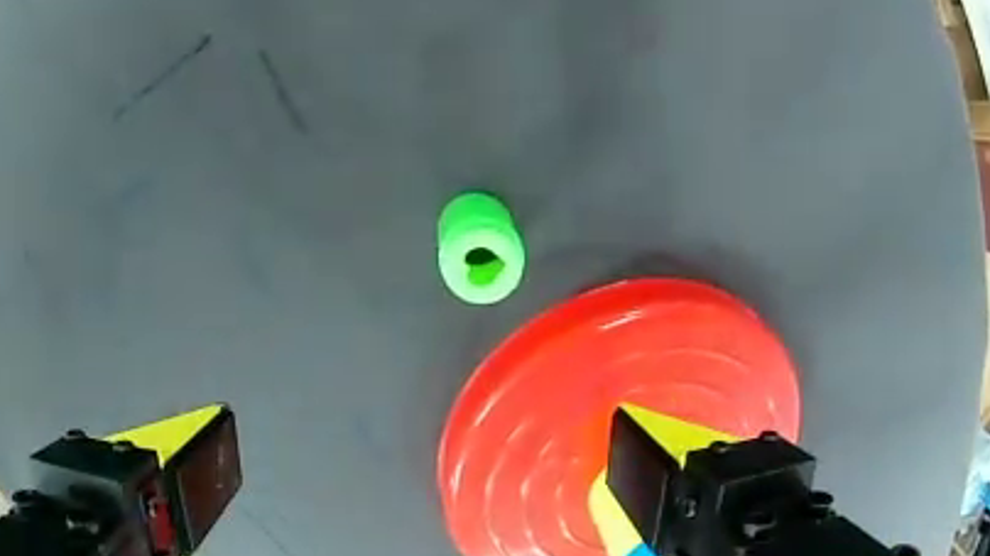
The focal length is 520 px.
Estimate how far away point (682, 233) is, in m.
0.192
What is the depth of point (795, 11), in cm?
17.1
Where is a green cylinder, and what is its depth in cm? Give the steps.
Location: (479, 238)
Edge pixels: (439, 248), (523, 248)
Span in the image = 523 − 439 = 84 px
Real span ≈ 2.3 cm
Depth = focal length × real span ÷ span in the image = 520 × 2.3 ÷ 84 = 14.2 cm
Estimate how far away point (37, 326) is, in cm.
20.8
